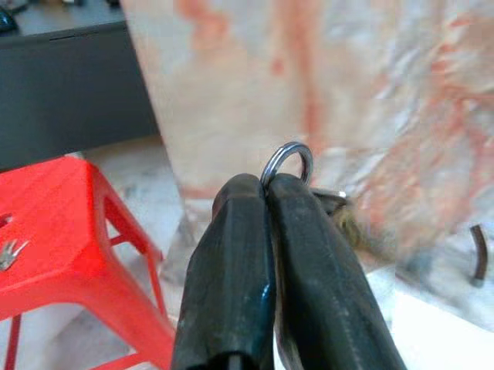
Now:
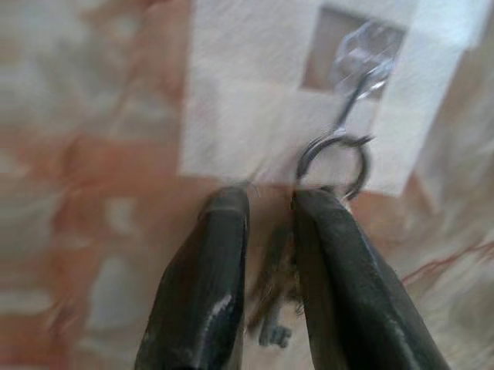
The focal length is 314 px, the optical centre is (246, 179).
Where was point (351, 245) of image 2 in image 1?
on the gripper
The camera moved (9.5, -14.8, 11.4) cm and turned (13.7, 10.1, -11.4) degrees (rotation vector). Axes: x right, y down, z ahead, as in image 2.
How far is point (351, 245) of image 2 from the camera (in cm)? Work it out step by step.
Same point in image 1: it moves with the camera, so can't triangulate
Depth by eye ~ 6.4 cm
